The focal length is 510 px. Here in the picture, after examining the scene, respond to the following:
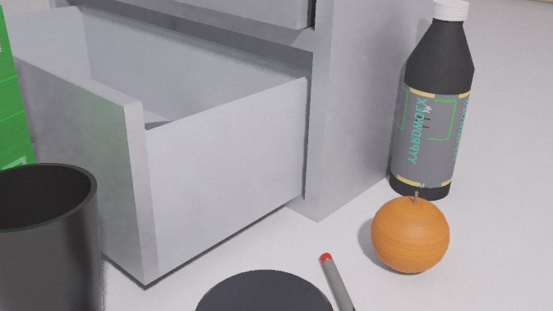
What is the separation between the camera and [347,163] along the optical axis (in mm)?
451

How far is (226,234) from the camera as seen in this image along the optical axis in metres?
0.397

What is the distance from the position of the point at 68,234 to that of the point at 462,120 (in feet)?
1.136

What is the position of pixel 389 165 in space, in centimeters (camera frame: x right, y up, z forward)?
(11.7, -1.1, 52.1)

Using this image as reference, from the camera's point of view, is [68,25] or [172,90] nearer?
[172,90]

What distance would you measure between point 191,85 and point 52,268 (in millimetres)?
317

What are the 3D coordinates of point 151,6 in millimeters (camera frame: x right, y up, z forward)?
(-124, 147, 508)

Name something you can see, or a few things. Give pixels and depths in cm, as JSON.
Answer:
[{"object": "bottle", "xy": [433, 105], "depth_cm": 44.0}, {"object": "cup", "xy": [38, 260], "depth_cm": 24.8}, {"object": "pen", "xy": [341, 294], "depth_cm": 35.4}]

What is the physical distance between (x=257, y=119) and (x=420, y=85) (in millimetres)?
156

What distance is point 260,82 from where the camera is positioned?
47.1 centimetres

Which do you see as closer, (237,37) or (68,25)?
(68,25)

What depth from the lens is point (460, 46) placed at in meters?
0.427

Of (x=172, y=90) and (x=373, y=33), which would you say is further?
(x=172, y=90)

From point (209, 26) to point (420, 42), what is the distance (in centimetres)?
37.3

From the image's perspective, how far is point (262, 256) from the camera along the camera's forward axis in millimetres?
404

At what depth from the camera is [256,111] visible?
14.82 inches

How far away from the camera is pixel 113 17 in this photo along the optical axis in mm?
601

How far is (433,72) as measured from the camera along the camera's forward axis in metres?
0.429
